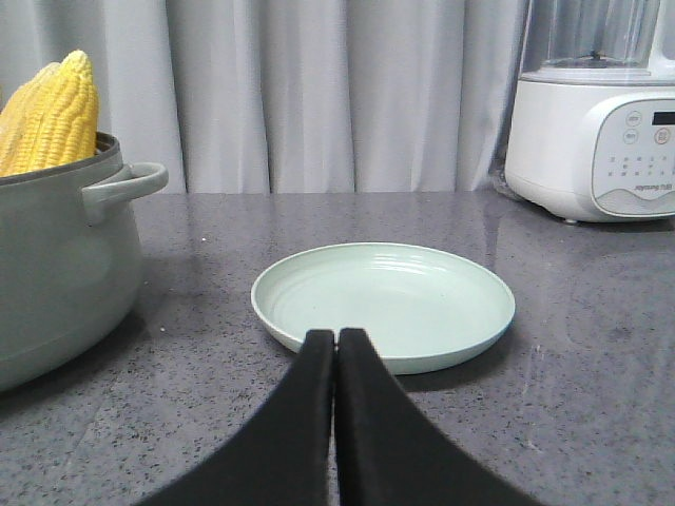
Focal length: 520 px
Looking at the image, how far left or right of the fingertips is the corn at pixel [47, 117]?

left 20.2 cm

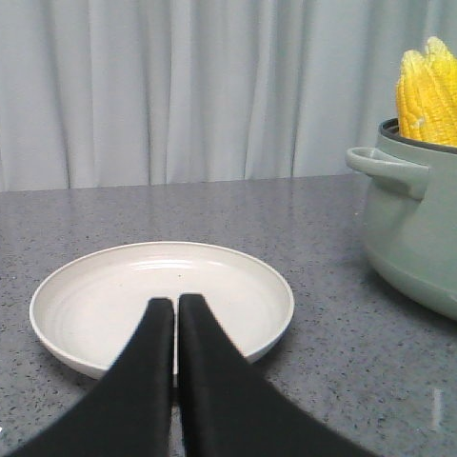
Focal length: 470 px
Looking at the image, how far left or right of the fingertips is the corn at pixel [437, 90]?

right 23.0 cm

